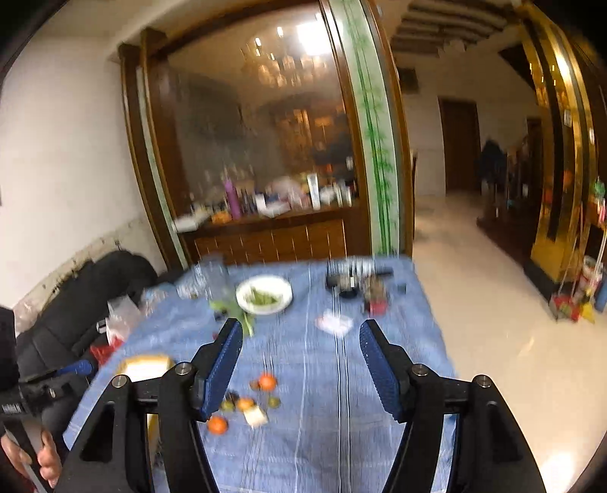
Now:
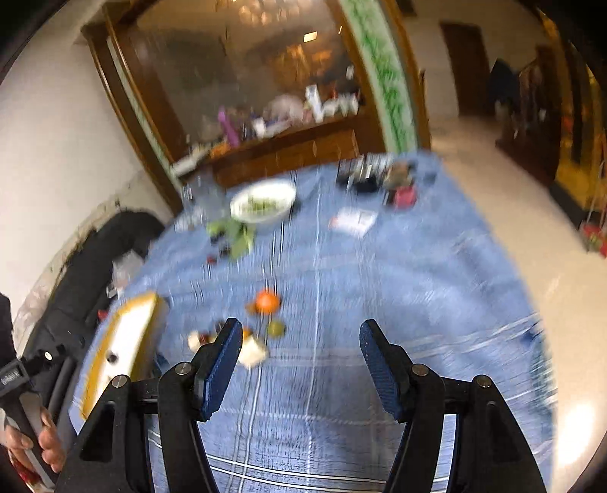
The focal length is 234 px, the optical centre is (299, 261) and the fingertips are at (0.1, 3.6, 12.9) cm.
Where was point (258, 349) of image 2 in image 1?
[260, 414]
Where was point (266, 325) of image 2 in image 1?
[266, 399]
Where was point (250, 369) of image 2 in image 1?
[253, 428]
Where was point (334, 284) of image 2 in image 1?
[316, 374]
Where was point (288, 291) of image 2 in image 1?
[282, 375]
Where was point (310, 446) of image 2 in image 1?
[298, 479]
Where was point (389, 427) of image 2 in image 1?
[359, 472]
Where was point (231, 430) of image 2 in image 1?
[239, 468]
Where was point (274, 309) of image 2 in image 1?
[272, 388]
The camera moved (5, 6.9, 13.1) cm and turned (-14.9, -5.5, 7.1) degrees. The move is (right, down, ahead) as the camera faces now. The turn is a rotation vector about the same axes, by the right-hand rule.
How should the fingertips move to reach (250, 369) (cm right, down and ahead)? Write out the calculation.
Match in image 1: (253, 428)
Lens distortion: noticeable, but triangulation still works here
Without the rotation = (253, 428) rotated by (14.9, 5.5, -7.1) degrees = (295, 350)
Shift in x = 295 - 250 = 45 px
Pixels from centre = 295 - 299 = -4 px
Depth = (focal length * move right - pixels from centre * move ahead) / shift = (234 * 5 - (-4) * 13.1) / 45 = (1170 - (-52.4)) / 45 = 1222.4 / 45 = 27.2 cm
Right of the camera: about -6.4 cm
Down from the camera: about 14.0 cm
Offset = (right, down, depth) - fingertips = (-6.4, 14.0, 27.2) - (0.1, 3.6, 12.9) = (-6.5, 10.4, 14.3) cm
Between the fingers? no
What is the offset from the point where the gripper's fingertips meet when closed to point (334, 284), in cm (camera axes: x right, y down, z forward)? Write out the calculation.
Match in image 1: (316, 374)
Lens distortion: too large to triangulate
Depth: about 34.1 cm
Right of the camera = (x - centre x) * depth / focal length = (334 - 299) * 34.1 / 234 = 5.1 cm
Down from the camera = (y - centre y) * depth / focal length = (284 - 261) * 34.1 / 234 = 3.4 cm
Offset = (right, down, depth) - fingertips = (5.1, 3.4, 34.1) - (0.1, 3.6, 12.9) = (5.0, -0.2, 21.2) cm
Between the fingers? no
